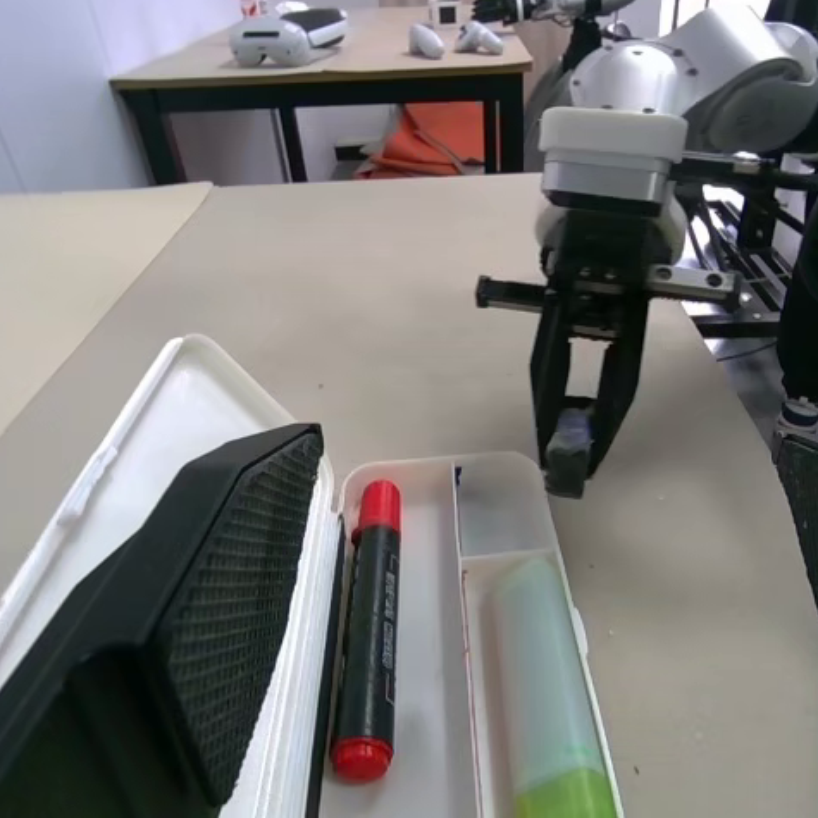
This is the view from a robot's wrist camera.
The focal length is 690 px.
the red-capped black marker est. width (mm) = 17
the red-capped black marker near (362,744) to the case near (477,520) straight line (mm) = 105
